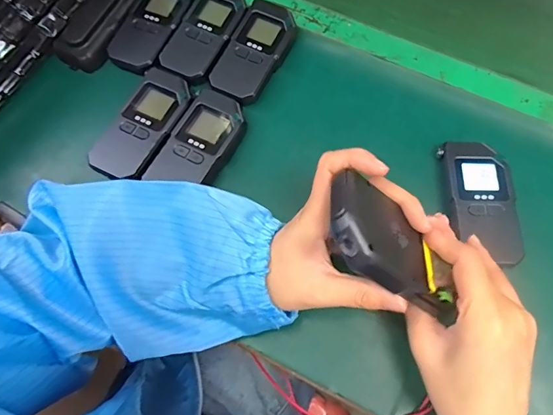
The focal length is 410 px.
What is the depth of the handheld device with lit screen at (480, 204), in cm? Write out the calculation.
Edge pixels: (473, 142), (500, 266)
Real size ≈ 11.5 cm
Size in the image = √((500 - 473)² + (266 - 142)²) = 127 px
Distance = focal length × real size / size in the image = 410 × 11.5 / 127 = 37.1 cm
